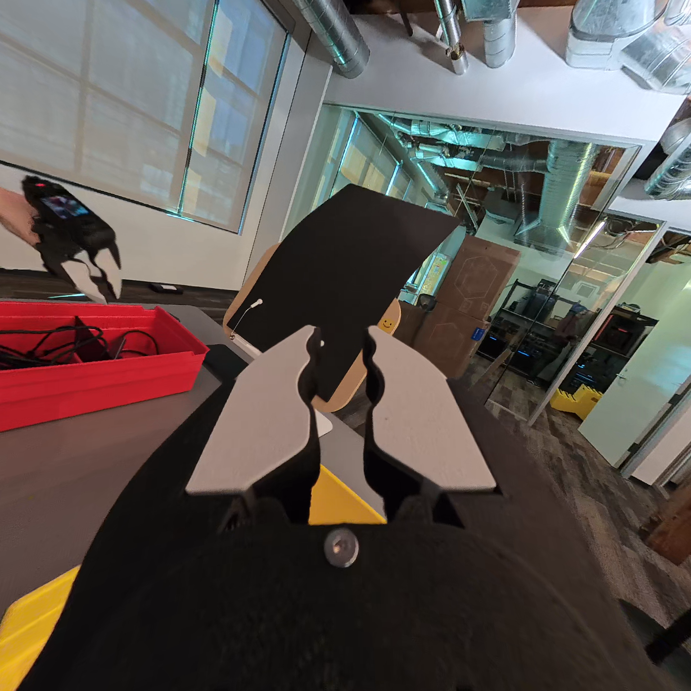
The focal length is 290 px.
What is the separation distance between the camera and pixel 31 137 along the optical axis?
2.003 metres

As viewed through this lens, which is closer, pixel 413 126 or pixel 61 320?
pixel 61 320

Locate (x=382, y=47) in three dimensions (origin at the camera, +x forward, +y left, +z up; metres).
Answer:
(2.787, -0.351, 2.863)

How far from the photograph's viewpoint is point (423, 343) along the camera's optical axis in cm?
319.5

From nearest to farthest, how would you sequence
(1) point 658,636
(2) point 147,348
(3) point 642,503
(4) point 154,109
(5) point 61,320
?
(5) point 61,320 → (2) point 147,348 → (1) point 658,636 → (4) point 154,109 → (3) point 642,503

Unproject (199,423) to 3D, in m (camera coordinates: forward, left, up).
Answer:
(0.079, 0.040, -0.021)

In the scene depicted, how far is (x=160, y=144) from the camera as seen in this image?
257.1 cm

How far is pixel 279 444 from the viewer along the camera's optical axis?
73 mm

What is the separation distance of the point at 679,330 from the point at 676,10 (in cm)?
305.3

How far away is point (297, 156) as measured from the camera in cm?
324.6

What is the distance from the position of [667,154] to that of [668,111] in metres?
0.947

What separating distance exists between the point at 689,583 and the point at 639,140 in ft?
9.422

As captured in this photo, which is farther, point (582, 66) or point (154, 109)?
point (154, 109)

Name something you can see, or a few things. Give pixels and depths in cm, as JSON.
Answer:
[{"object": "yellow bin", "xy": [336, 505], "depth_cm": 38.9}, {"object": "red bin", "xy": [112, 377], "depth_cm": 45.4}]

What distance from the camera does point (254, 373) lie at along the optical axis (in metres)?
0.098

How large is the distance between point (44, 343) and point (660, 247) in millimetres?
6987

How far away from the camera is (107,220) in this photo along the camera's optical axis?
2469mm

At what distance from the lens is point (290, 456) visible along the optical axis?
0.070 m
